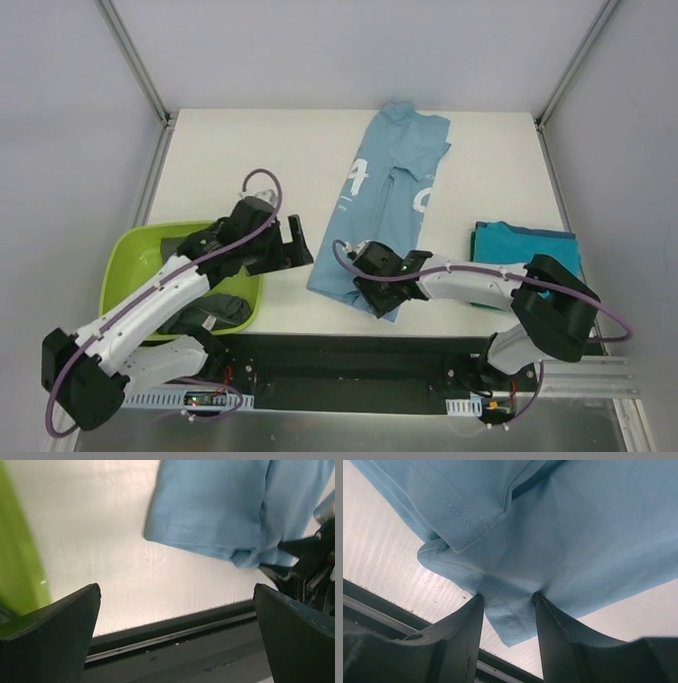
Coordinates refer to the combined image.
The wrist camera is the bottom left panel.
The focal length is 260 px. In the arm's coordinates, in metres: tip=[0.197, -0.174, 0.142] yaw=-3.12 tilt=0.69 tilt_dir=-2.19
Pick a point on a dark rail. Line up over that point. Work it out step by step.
Dark rail: pixel (184, 628)
Where the gripper would land: (120, 537)
Gap right in the picture ≈ 0.072 m
Gap up in the picture ≈ -0.131 m
Picture right, in the arm's axes = (cos(yaw), sin(yaw)) = (cos(-3.12), sin(-3.12)) = (-1.000, -0.022)
Picture up, in the arm's axes = (-sin(yaw), cos(yaw)) = (0.022, -1.000)
Move = gap right × picture right + gap up × picture up = 0.072 × (-1.000, -0.022) + (-0.131) × (0.022, -1.000) = (-0.075, 0.129) m
Goal = tip + move = (0.197, -0.174) + (-0.075, 0.129) = (0.122, -0.045) m
Distance to move = √((-0.075)² + 0.129²) = 0.149 m
Already lined up (within 0.02 m)? 0.149 ≥ 0.02, so no
